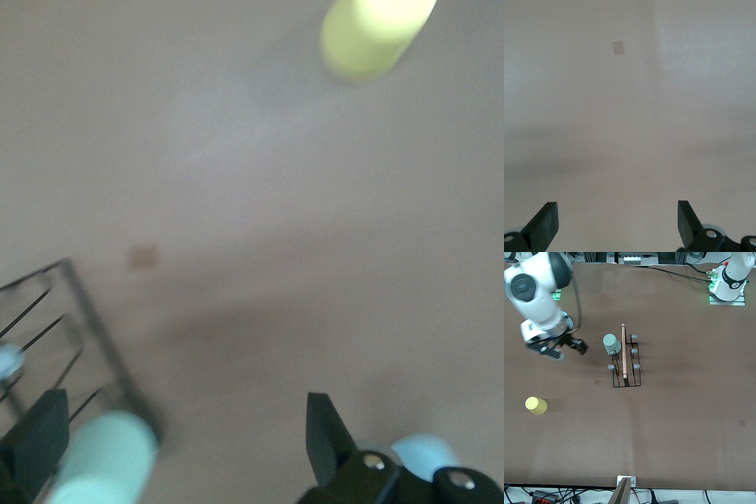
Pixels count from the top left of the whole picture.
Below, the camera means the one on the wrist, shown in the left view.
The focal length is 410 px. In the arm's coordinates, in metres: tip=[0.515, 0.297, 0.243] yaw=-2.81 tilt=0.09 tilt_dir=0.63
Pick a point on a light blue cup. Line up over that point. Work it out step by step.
Light blue cup: pixel (427, 453)
Spot straight below the gripper: (225, 277)
Offset right in the picture ≈ 0.199 m
Offset up in the picture ≈ -0.172 m
Picture right, in the arm's axes = (cos(yaw), sin(yaw)) = (cos(-2.81), sin(-2.81)) = (-0.946, -0.326)
Picture up, in the arm's axes = (-sin(yaw), cos(yaw)) = (0.326, -0.946)
Move = offset right × picture right + offset up × picture up = 0.199 × (-0.946, -0.326) + (-0.172) × (0.326, -0.946) = (-0.244, 0.098) m
Target = tip + move = (0.515, 0.297) + (-0.244, 0.098) = (0.271, 0.395) m
Length of the move = √((-0.244)² + 0.098²) = 0.263 m
Lined up to begin with (within 0.02 m)? 0.263 ≥ 0.02, so no
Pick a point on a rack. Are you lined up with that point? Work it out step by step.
Rack: pixel (36, 326)
Spot straight below the gripper: (225, 277)
Offset right in the picture ≈ -0.202 m
Offset up in the picture ≈ -0.051 m
Picture right, in the arm's axes = (cos(yaw), sin(yaw)) = (cos(-2.81), sin(-2.81)) = (-0.946, -0.326)
Picture up, in the arm's axes = (-sin(yaw), cos(yaw)) = (0.326, -0.946)
Move = offset right × picture right + offset up × picture up = -0.202 × (-0.946, -0.326) + (-0.051) × (0.326, -0.946) = (0.174, 0.114) m
Target = tip + move = (0.515, 0.297) + (0.174, 0.114) = (0.689, 0.411) m
Length of the move = √(0.174² + 0.114²) = 0.208 m
Lined up (within 0.02 m)? 0.208 ≥ 0.02, so no
